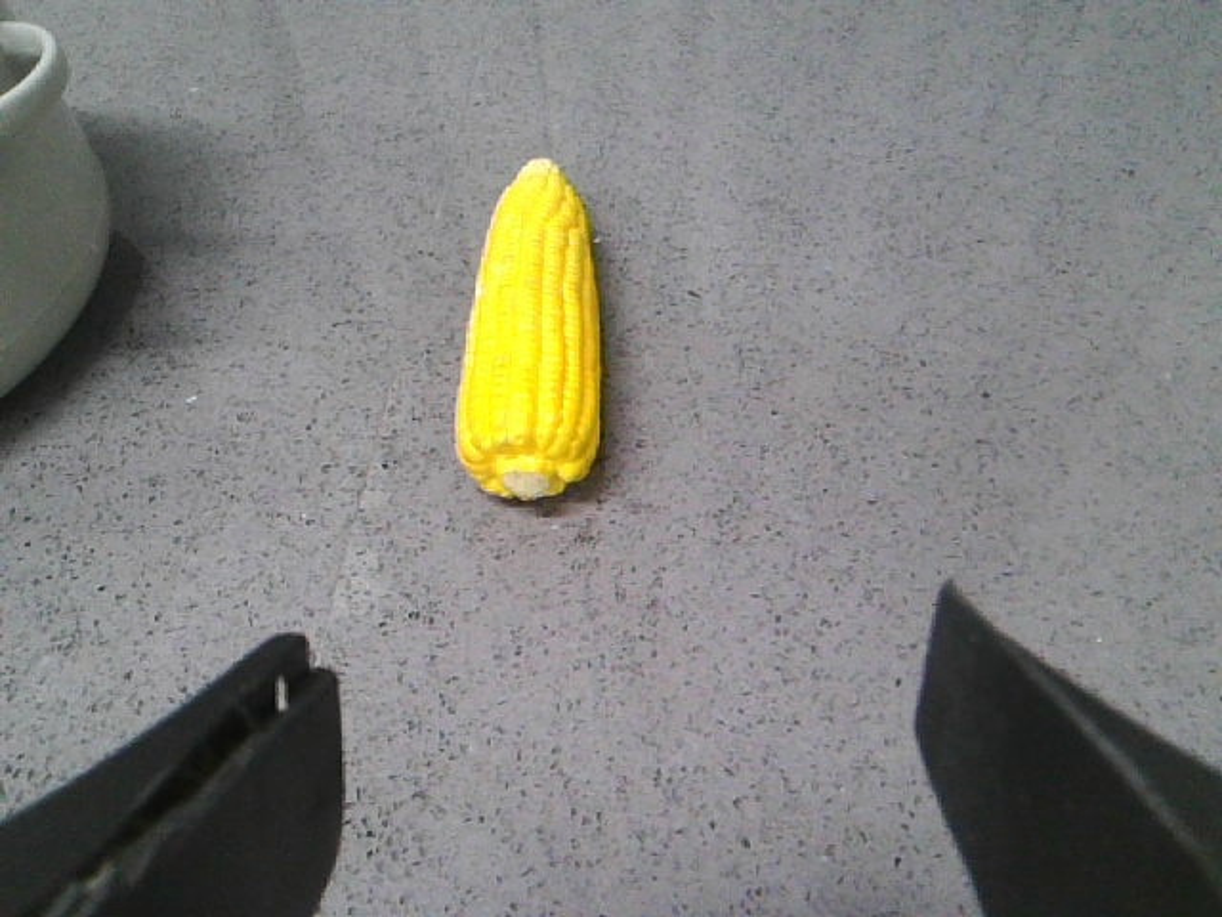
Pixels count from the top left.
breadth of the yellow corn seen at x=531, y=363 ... 4.8 centimeters.
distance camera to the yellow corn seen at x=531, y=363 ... 32.8 centimeters.
